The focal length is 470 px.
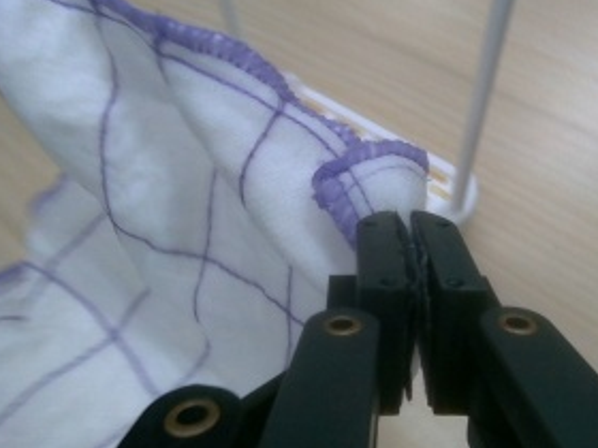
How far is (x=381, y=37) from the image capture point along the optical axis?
14.54 inches

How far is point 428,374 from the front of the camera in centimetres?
8.0

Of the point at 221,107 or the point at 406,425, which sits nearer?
the point at 221,107

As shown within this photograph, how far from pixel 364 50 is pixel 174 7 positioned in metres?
0.18

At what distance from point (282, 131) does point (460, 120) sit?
18.2 cm

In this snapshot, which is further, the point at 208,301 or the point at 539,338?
the point at 208,301

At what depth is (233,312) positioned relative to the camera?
0.735 ft

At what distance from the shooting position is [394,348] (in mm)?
78

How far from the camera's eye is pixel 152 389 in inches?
8.87

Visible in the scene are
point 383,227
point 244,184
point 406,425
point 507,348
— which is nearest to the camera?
point 507,348

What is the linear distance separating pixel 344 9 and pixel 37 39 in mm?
289

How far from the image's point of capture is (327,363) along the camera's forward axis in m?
0.06

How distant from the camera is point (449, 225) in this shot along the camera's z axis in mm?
102

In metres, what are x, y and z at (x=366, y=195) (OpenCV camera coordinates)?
(0.021, -0.009, 0.144)

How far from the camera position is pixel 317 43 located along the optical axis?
373mm

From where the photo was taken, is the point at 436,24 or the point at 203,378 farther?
the point at 436,24

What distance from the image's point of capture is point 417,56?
350mm

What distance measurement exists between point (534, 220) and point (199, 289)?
185mm

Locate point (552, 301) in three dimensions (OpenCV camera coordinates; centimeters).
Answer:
(12.8, 4.0, 22.2)

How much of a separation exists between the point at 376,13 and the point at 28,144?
11.16 inches

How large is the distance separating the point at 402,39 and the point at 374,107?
0.09 metres

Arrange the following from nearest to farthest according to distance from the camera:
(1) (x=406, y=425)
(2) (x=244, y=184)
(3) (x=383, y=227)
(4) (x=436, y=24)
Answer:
(3) (x=383, y=227) → (2) (x=244, y=184) → (1) (x=406, y=425) → (4) (x=436, y=24)

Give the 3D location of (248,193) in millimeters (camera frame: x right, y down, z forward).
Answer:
(-17, -11, 167)
